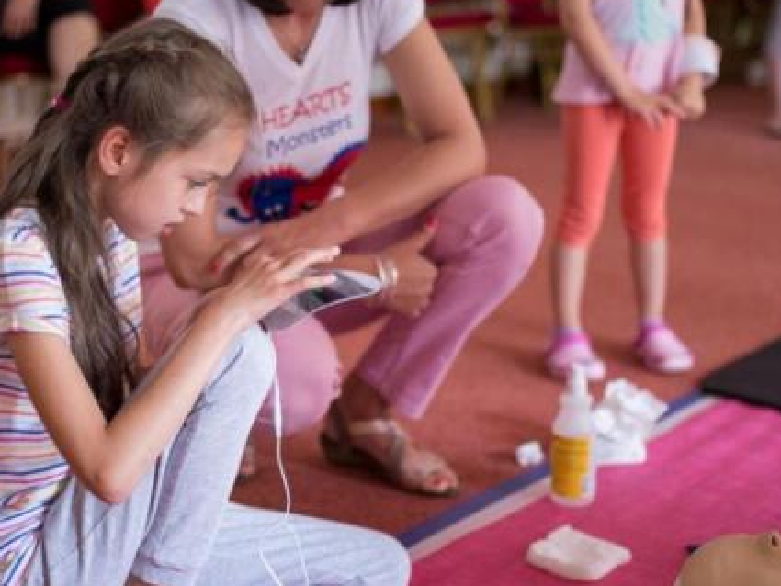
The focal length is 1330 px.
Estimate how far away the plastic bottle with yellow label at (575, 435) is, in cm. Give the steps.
Endpoints: (573, 366), (577, 505)
Real size ≈ 20.6 cm
Apparent size = √((577 − 573)² + (505 − 366)²) = 139 px
Distance from the camera = focal length × real size ÷ apparent size = 1330 × 20.6 ÷ 139 = 197.1 cm
